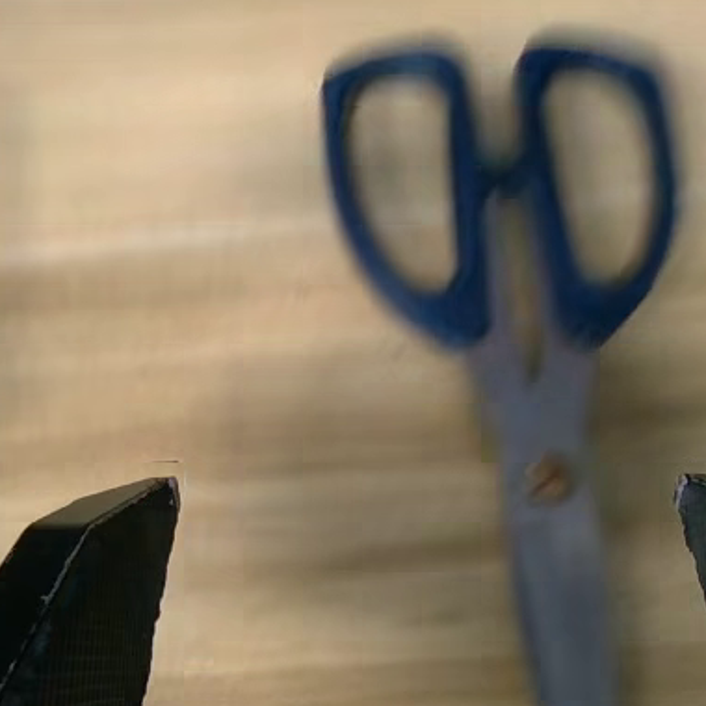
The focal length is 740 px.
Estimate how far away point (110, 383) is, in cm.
16.1
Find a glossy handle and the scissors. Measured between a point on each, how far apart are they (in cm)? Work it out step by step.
Glossy handle: pixel (591, 303), depth ≈ 16.0 cm
Scissors: pixel (537, 409), depth ≈ 15.5 cm
Difference across the image ≈ 2.7 cm
Depth difference = 16.0 − 15.5 = 0.5 cm
Total distance = √(difference across the image² + depth difference²) = √(2.7² + 0.5²) = 2.7 cm
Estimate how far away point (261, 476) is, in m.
0.15
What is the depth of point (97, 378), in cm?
16.1
